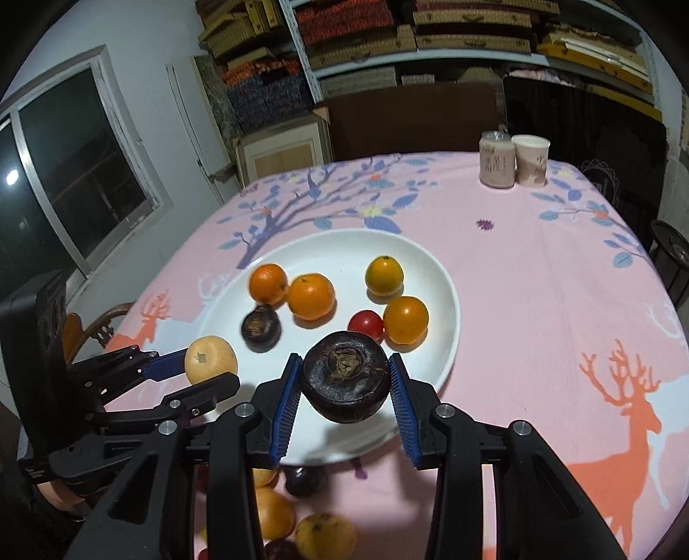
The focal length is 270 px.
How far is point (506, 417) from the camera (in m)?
0.158
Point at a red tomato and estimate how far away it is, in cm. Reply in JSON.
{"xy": [367, 322], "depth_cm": 21.7}
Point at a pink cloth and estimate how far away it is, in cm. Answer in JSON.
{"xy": [553, 278], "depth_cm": 22.6}
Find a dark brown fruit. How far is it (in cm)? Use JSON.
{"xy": [345, 378], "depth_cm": 10.7}
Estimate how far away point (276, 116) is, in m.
1.296
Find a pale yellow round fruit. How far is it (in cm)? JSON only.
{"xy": [209, 356], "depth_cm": 15.9}
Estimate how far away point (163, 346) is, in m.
0.302
